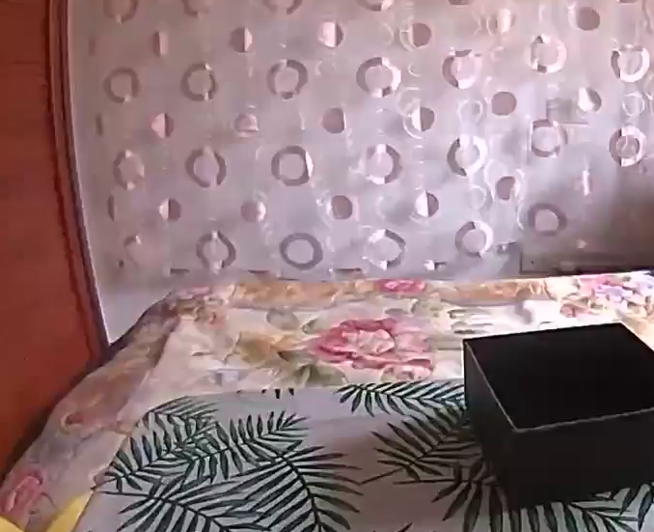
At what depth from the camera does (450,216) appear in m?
2.20

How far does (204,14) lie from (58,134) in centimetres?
104.6

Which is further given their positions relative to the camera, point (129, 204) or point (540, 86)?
point (129, 204)

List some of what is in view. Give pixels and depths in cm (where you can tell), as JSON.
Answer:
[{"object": "open black box", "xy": [584, 412]}, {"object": "floral bedspread", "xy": [376, 325], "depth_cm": 135.9}]

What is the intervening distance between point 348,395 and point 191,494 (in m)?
0.16

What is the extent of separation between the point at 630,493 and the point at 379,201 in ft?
6.33

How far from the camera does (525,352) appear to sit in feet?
1.36

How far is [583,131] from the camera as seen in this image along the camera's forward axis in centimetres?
204.7

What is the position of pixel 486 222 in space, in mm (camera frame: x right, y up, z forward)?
(596, 171, 2193)

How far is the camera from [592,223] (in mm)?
2132

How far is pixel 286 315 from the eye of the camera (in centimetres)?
142.7

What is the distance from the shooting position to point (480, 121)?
2.10 metres

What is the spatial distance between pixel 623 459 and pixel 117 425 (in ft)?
2.68

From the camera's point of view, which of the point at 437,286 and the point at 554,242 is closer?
the point at 437,286

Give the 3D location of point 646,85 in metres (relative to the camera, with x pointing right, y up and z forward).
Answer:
(1.162, 0.740, 1.964)

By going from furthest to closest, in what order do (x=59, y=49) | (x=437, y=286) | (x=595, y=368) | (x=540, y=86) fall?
1. (x=540, y=86)
2. (x=437, y=286)
3. (x=59, y=49)
4. (x=595, y=368)

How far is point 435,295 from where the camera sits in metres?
1.47

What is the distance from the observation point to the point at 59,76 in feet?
3.99
